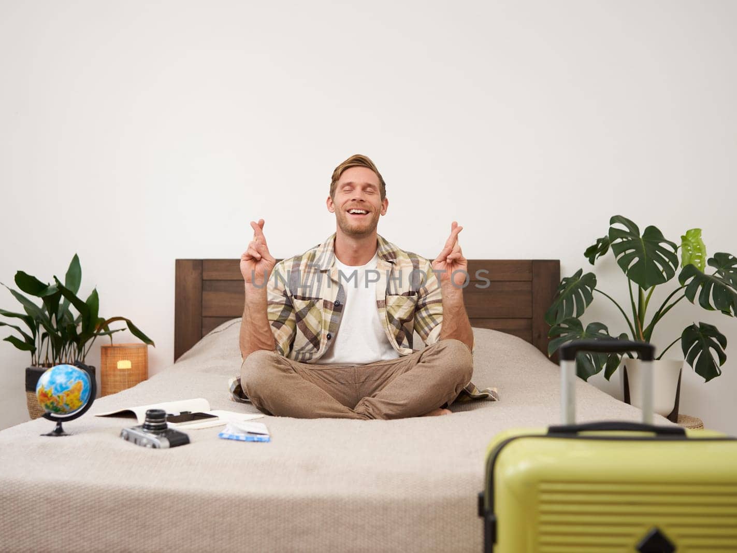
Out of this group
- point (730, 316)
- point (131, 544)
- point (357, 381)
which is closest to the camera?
point (131, 544)

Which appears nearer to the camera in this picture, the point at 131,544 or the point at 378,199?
the point at 131,544

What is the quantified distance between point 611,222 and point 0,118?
2.74m

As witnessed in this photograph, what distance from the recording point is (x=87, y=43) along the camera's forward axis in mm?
2938

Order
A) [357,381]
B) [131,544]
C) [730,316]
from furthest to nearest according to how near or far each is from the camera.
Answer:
[730,316] → [357,381] → [131,544]

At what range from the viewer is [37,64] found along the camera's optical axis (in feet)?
9.64

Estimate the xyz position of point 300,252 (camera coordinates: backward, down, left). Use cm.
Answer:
(-287, -11, 31)

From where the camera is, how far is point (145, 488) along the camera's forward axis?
1093mm

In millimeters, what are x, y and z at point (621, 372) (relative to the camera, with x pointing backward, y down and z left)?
(-2699, 408, -1071)

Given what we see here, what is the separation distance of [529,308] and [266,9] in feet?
5.94

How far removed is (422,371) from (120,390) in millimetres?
1577

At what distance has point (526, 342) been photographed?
271 cm

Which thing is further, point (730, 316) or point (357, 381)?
point (730, 316)

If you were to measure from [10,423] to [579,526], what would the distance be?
9.25 ft

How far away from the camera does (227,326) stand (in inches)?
107

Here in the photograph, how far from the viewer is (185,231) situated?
290 centimetres

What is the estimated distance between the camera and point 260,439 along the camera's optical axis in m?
1.34

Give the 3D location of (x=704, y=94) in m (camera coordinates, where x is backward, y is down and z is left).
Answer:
(-2.87, -0.82, -1.52)

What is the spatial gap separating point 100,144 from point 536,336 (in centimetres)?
216

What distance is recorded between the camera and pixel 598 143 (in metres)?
2.88

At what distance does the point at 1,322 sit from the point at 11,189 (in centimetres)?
60

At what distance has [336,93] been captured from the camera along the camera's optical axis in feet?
9.55

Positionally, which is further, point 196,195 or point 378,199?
point 196,195
